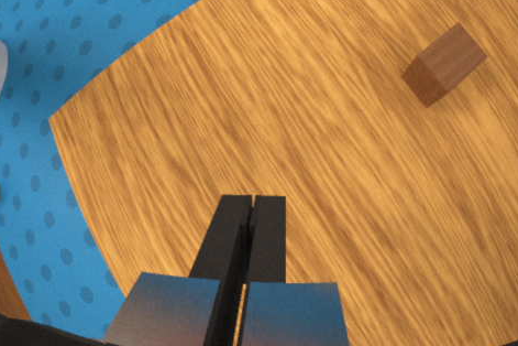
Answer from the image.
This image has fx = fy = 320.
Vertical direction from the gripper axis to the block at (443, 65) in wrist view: Up
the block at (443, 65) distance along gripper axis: 0.07 m
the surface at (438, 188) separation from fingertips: 0.13 m
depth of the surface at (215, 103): 0.21 m
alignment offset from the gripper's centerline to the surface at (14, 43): Left: 0.28 m; up: 0.09 m
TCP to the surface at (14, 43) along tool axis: 0.16 m
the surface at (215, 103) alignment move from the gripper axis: Left: 0.04 m; up: 0.03 m
